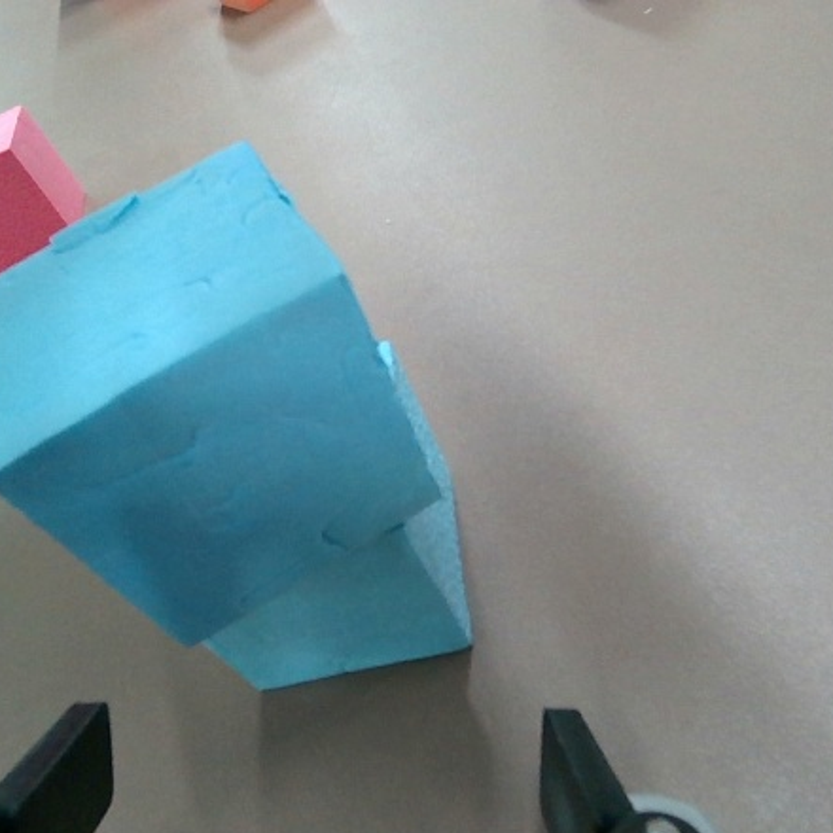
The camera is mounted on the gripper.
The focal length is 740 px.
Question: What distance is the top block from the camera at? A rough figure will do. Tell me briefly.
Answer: Around 11 centimetres.

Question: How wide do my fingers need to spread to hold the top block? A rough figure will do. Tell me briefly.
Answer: Roughly 6 centimetres.

